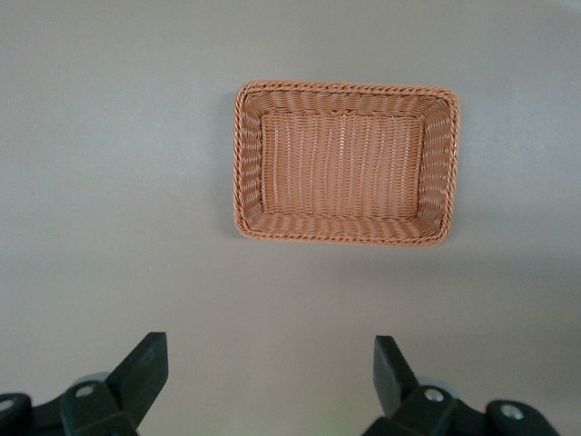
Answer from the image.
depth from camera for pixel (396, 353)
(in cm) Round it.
It's 13 centimeters away.
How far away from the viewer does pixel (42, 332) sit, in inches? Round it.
About 26 inches from the camera.
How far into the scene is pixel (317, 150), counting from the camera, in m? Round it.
It's about 0.60 meters away.
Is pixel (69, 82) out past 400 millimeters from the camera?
Yes
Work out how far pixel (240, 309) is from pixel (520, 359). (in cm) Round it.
It's about 53 centimeters.
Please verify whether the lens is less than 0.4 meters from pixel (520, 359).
No
